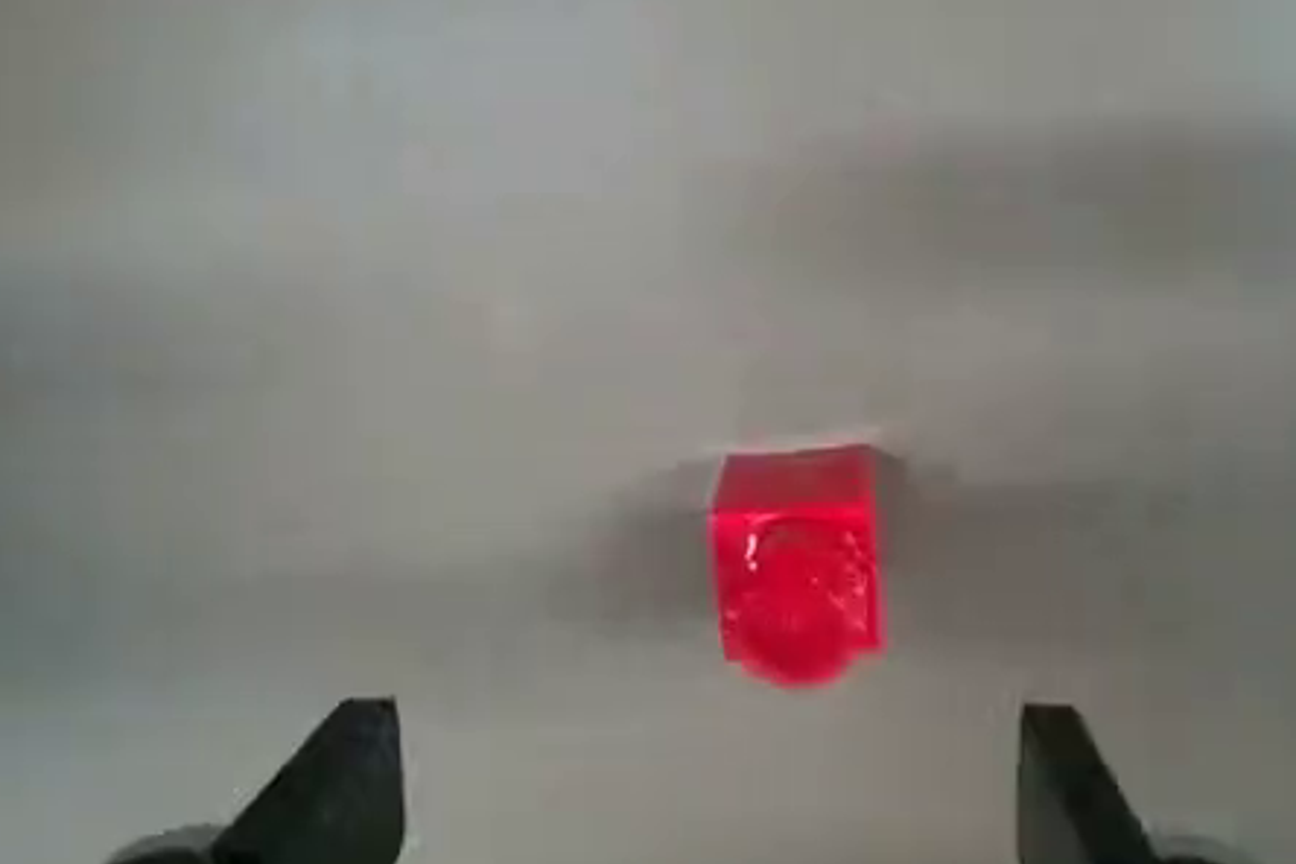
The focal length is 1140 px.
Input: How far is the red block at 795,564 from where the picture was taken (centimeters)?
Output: 21.2
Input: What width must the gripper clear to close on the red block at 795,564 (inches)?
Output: 1.3
